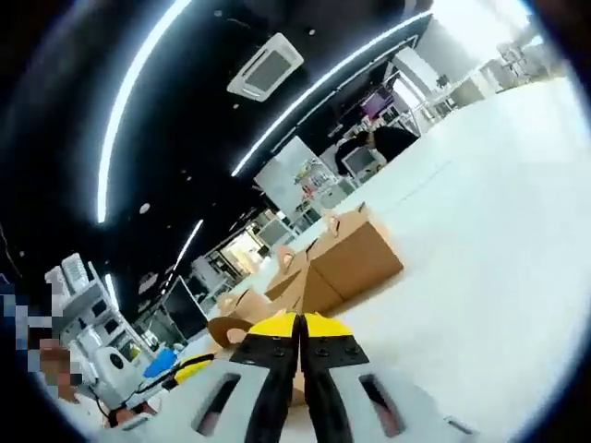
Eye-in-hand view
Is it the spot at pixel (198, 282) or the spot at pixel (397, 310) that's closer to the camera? spot at pixel (397, 310)
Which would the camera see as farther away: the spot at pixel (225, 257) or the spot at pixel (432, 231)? spot at pixel (225, 257)
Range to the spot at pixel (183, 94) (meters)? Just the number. 1.54
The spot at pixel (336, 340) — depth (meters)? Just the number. 0.08
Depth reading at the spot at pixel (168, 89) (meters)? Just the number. 1.31
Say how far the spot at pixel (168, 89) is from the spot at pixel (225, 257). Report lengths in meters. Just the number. 4.32
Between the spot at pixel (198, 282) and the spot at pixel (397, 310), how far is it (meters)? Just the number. 5.67
